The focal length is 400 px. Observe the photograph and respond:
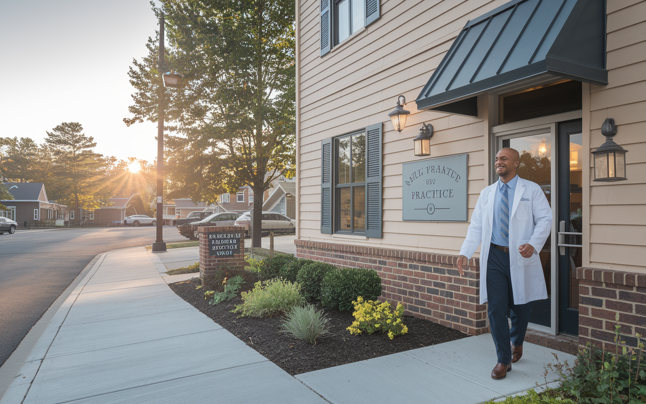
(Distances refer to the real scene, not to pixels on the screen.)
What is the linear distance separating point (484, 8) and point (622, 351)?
12.7ft

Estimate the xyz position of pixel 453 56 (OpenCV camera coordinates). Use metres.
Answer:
(1.53, -1.70, 4.71)

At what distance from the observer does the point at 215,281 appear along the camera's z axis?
762 centimetres

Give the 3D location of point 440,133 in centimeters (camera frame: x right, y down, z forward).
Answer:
(156, -91, 535)

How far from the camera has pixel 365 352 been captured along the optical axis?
13.9ft

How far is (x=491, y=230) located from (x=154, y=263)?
451 inches

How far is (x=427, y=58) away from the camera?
5559 mm

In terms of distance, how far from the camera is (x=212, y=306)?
6.54 meters

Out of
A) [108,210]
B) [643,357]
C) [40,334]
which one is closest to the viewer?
[643,357]

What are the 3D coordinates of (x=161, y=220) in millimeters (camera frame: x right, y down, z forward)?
(-6780, 793, 16828)

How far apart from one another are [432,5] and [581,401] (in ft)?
16.1

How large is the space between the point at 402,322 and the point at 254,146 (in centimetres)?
1143

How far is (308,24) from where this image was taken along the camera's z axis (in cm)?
876

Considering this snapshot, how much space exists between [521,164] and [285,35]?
12.7 metres

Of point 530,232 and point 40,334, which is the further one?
point 40,334

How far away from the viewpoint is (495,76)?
383cm

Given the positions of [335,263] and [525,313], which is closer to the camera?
[525,313]

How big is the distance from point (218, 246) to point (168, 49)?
13521 millimetres

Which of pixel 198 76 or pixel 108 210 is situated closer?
pixel 198 76

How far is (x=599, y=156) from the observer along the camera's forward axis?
137 inches

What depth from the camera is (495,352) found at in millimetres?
4168

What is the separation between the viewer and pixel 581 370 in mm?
3121

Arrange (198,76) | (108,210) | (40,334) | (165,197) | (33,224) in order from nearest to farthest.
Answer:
(40,334)
(198,76)
(165,197)
(33,224)
(108,210)
